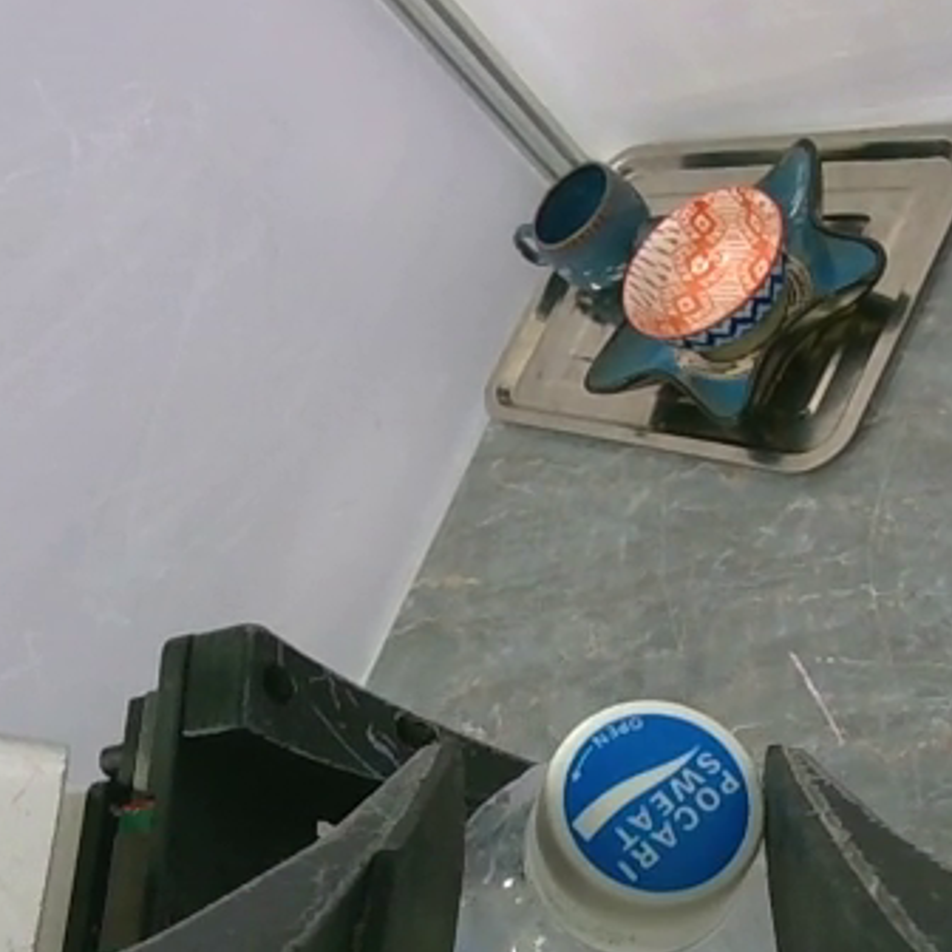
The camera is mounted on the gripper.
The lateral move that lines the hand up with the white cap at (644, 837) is 0.004 meters right.
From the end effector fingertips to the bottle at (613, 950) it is 0.026 meters.
